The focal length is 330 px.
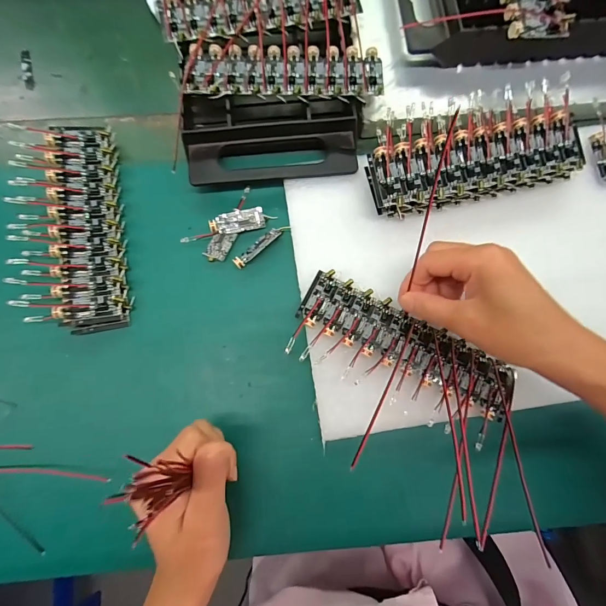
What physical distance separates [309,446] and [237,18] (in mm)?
344

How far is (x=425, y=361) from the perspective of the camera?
0.801 ft

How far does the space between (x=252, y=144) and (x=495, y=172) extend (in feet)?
0.62

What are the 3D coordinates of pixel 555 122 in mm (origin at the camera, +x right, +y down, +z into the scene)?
(194, -139, 256)

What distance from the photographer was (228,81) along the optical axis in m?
0.26

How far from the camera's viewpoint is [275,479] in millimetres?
240

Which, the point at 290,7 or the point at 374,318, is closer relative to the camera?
the point at 374,318

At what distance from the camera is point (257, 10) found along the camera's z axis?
27.5cm

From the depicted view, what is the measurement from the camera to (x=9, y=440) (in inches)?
9.32

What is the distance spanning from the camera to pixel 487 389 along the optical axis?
0.24 metres

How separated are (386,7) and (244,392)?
1.173 feet

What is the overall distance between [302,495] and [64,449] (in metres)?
0.17

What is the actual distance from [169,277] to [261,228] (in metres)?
0.08

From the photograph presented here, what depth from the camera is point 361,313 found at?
0.25 meters

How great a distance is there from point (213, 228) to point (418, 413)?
8.02 inches

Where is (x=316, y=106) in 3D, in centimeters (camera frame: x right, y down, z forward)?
(1.3, -17.9, 30.2)

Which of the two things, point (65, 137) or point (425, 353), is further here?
point (65, 137)

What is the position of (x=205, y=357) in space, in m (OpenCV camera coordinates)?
(-0.075, 0.043, 0.257)

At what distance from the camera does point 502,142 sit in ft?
0.83

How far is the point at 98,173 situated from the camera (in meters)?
0.27
